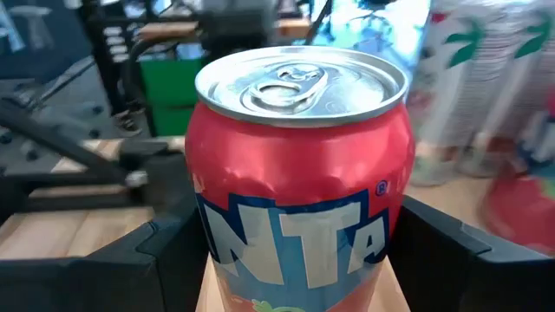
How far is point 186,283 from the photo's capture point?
7.6cm

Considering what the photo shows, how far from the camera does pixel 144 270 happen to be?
5.6cm

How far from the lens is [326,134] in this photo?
62 mm

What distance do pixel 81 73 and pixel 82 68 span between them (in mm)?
131

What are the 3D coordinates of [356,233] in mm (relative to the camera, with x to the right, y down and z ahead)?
(21, 21, 72)

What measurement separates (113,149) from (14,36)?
2.276m

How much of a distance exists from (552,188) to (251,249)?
193 millimetres

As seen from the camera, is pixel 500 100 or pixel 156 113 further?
pixel 156 113

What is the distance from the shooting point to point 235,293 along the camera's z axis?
3.35 inches

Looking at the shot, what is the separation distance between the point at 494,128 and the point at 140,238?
269 mm

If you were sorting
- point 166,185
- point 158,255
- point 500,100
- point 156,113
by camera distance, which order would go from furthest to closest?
point 156,113 → point 500,100 → point 166,185 → point 158,255

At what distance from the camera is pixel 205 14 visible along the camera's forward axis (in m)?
0.216

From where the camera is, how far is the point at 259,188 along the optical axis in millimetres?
64

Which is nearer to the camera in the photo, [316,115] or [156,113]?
[316,115]

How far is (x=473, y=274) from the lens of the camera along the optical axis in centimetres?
6.0

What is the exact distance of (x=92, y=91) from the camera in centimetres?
259.7

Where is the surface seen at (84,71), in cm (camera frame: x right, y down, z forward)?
(-206.5, -87.1, 301.5)
